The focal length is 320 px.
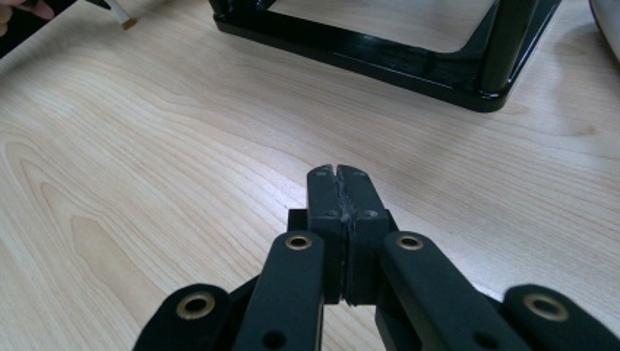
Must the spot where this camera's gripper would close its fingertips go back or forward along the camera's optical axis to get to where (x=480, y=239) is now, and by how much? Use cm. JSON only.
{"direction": "forward", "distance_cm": 4.9}

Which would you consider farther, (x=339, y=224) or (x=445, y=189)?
(x=445, y=189)

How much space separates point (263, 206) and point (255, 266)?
38mm

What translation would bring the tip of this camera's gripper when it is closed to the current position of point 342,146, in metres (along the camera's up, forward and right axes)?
(0.028, 0.097, 0.014)

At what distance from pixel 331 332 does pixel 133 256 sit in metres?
0.14

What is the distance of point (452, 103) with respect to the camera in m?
0.20

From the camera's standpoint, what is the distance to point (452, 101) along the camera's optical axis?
20.4cm

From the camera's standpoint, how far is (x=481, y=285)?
0.15 m

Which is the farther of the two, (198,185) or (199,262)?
(198,185)

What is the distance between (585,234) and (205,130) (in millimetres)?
243

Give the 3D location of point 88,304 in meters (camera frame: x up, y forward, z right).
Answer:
(-0.081, 0.198, -0.138)

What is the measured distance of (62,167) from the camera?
269 mm

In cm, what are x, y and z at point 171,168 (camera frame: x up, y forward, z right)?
(0.5, 23.7, -10.2)

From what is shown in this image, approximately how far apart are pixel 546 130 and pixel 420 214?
0.09 metres

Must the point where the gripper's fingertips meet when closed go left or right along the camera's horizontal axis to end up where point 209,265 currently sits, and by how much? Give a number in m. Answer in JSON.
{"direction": "left", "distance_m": 0.068}

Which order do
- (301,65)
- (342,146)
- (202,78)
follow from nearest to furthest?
1. (342,146)
2. (301,65)
3. (202,78)

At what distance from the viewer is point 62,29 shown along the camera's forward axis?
0.40m

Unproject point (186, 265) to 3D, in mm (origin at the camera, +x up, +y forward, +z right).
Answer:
(-55, 194, -75)

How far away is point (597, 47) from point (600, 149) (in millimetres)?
79

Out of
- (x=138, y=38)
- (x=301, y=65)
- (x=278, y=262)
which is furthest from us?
(x=138, y=38)

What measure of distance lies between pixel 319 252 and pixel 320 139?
0.499 ft

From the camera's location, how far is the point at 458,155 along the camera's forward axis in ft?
0.61

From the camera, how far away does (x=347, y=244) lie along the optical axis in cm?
8.3

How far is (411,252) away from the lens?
0.07 meters

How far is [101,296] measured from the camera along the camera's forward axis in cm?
19.8

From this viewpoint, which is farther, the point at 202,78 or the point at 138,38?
the point at 138,38

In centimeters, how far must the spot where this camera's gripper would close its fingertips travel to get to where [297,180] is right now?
9.4
